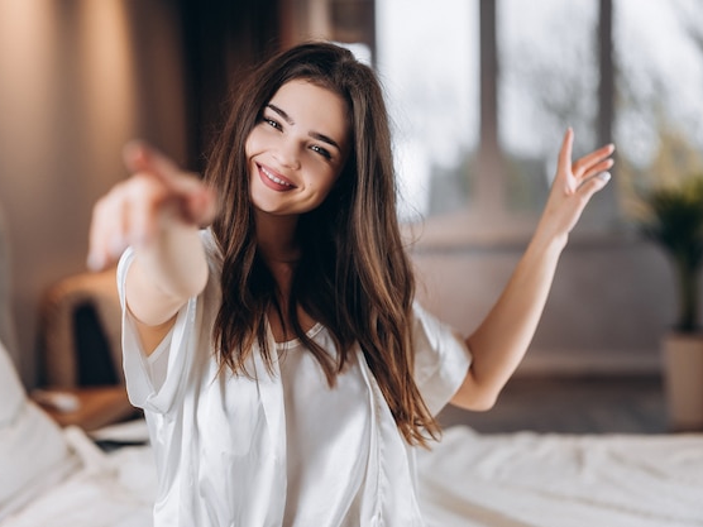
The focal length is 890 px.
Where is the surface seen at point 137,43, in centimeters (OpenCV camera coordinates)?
(-108, -111, 449)

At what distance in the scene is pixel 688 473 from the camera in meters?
1.98

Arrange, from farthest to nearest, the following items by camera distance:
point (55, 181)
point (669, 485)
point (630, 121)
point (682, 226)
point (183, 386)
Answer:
point (630, 121) → point (682, 226) → point (55, 181) → point (669, 485) → point (183, 386)

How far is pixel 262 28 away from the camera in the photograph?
5264mm

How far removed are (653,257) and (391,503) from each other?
4414 mm

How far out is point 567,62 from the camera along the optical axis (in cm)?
543

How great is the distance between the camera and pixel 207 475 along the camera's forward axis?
4.34ft

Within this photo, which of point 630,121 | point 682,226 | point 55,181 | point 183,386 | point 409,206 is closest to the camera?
point 183,386

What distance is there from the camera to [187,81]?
5.34 metres

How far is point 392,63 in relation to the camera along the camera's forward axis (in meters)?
5.57

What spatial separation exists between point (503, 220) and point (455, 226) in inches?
11.8

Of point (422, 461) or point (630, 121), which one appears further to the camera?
point (630, 121)

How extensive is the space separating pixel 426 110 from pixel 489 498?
3.94 metres

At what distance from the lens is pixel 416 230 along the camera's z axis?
19.1ft

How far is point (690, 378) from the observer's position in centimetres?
435

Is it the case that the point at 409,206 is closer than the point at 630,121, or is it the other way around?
the point at 409,206

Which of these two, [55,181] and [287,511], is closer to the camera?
[287,511]

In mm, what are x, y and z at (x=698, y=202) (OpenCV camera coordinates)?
(1661, -290, 4289)

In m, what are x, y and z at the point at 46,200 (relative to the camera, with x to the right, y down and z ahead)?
(-1.16, -0.24, 3.37)

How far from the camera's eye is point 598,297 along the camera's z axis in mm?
5510

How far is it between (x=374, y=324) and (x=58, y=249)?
2.40 meters

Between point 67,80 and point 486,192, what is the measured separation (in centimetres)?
284

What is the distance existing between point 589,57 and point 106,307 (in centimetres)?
347
